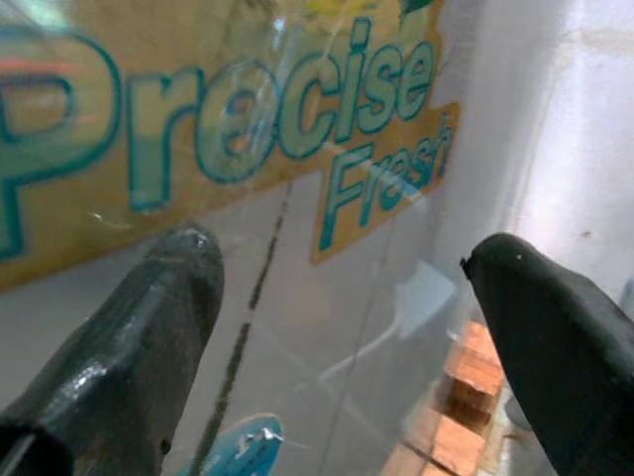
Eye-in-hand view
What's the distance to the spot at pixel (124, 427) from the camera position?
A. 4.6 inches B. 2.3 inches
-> B
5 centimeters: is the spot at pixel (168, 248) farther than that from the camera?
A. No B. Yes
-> B
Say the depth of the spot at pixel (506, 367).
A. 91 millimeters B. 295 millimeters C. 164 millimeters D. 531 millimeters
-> A
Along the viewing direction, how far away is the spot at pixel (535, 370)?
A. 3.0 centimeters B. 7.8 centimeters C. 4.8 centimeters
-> B
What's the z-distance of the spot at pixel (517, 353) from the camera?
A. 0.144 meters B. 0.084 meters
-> B
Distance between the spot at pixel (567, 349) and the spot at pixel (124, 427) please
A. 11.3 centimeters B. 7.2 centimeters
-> B
